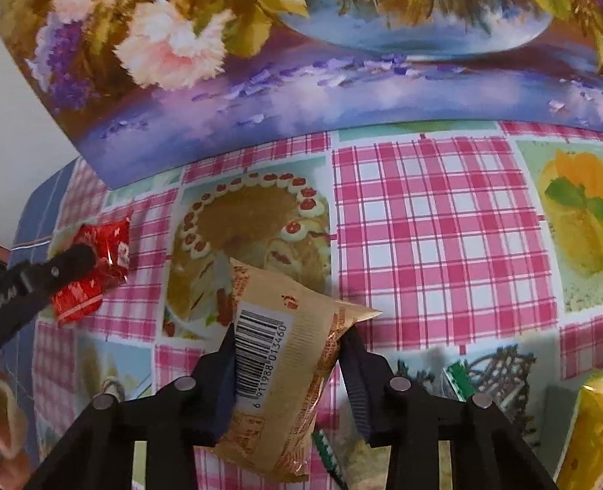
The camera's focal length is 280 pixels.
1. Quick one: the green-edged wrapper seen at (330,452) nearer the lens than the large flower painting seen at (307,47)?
Yes.
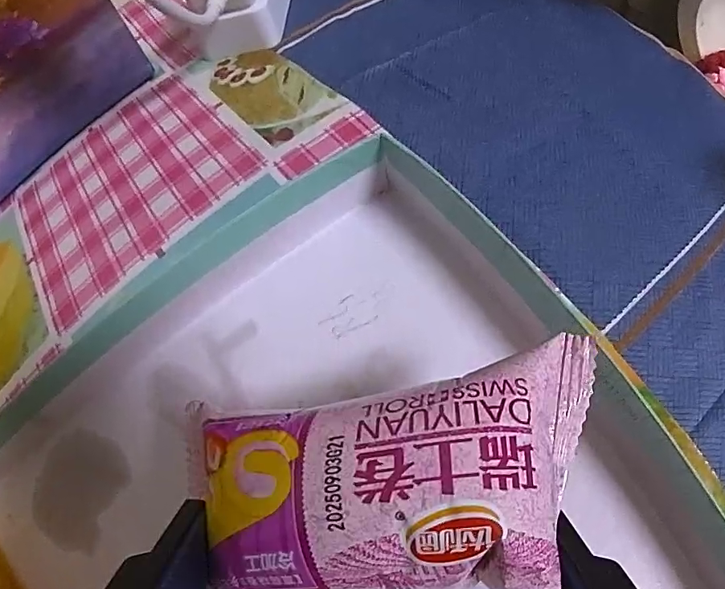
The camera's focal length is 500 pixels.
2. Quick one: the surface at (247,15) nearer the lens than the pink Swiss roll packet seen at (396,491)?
No.
